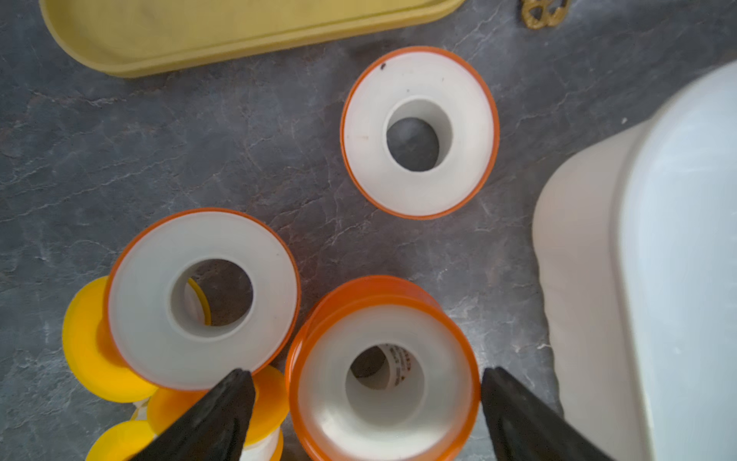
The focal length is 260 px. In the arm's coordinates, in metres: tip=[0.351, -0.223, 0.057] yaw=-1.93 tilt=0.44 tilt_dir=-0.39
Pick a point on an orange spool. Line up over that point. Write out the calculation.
Orange spool: pixel (349, 420)
Spot straight below the gripper: (364, 324)
Gap right in the picture ≈ -0.006 m
Gap up in the picture ≈ -0.017 m
Picture right, in the arm's axes = (cos(yaw), sin(yaw)) = (cos(-1.93), sin(-1.93)) = (-0.352, -0.936)
Picture up, in the arm's axes = (-sin(yaw), cos(yaw)) = (0.936, -0.352)
Move = gap right × picture right + gap up × picture up = -0.006 × (-0.352, -0.936) + (-0.017) × (0.936, -0.352) = (-0.014, 0.012) m
Goal = tip + move = (0.351, -0.223) + (-0.014, 0.012) = (0.337, -0.211) m
Length of the move = √((-0.014)² + 0.012²) = 0.018 m
Lined up to begin with (within 0.02 m)? 0.018 < 0.02, so yes
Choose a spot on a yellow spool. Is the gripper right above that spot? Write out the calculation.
Yellow spool: pixel (126, 437)
Spot straight below the gripper: (364, 324)
Gap right in the picture ≈ -0.116 m
Gap up in the picture ≈ -0.043 m
Picture right, in the arm's axes = (cos(yaw), sin(yaw)) = (cos(-1.93), sin(-1.93)) = (-0.352, -0.936)
Picture up, in the arm's axes = (-sin(yaw), cos(yaw)) = (0.936, -0.352)
Move = gap right × picture right + gap up × picture up = -0.116 × (-0.352, -0.936) + (-0.043) × (0.936, -0.352) = (0.001, 0.124) m
Goal = tip + move = (0.351, -0.223) + (0.001, 0.124) = (0.352, -0.099) m
Length of the move = √(0.001² + 0.124²) = 0.124 m
Lined up (within 0.02 m)? 0.124 ≥ 0.02, so no
